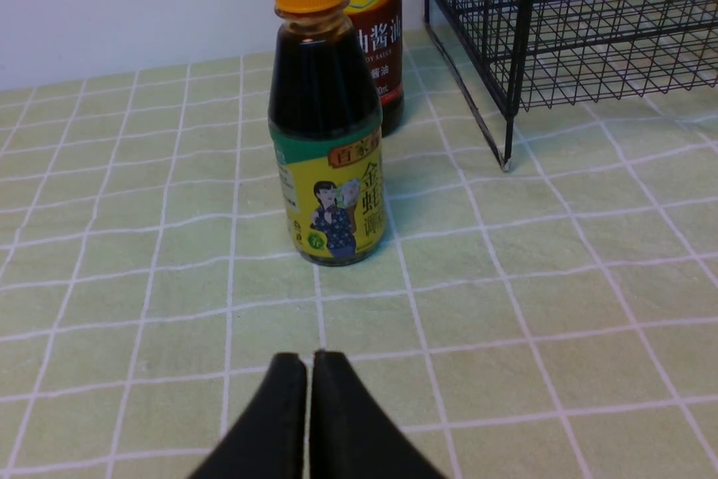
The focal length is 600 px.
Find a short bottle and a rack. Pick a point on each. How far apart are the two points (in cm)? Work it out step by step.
Short bottle: pixel (323, 97), depth ≈ 27.4 cm
Rack: pixel (627, 64), depth ≈ 45.4 cm
Gap in the image plane ≈ 24.8 cm
Depth gap = 45.4 - 27.4 = 18.0 cm
Straight-line distance = √(gap in the image plane² + depth gap²) = √(24.8² + 18.0²) = 30.6 cm
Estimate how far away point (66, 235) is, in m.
0.396
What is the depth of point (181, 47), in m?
0.550
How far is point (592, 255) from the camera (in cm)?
32.6
